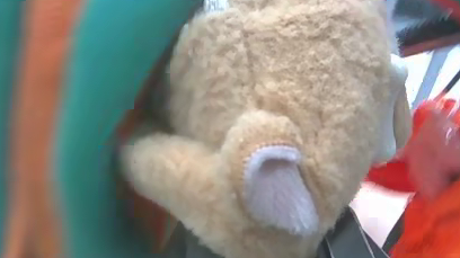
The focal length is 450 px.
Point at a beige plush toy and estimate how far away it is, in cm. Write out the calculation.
Location: (285, 101)
Endpoints: (167, 72), (363, 179)
Apparent span = sqrt((363 - 167)^2 + (179 - 72)^2) = 223 px
Real span ≈ 3.7 cm
Distance = focal length * real span / apparent span = 450 * 3.7 / 223 = 7.5 cm
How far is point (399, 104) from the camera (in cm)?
7.7
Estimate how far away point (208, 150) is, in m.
0.072
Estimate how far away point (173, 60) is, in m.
0.076
